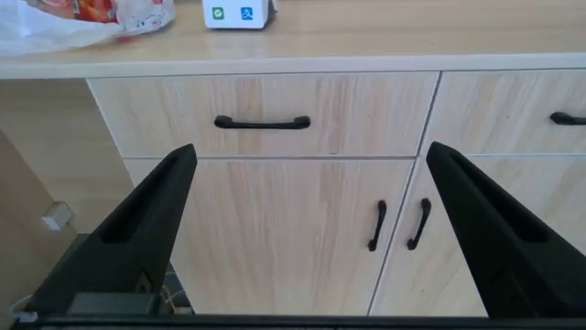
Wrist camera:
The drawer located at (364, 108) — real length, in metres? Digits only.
0.470
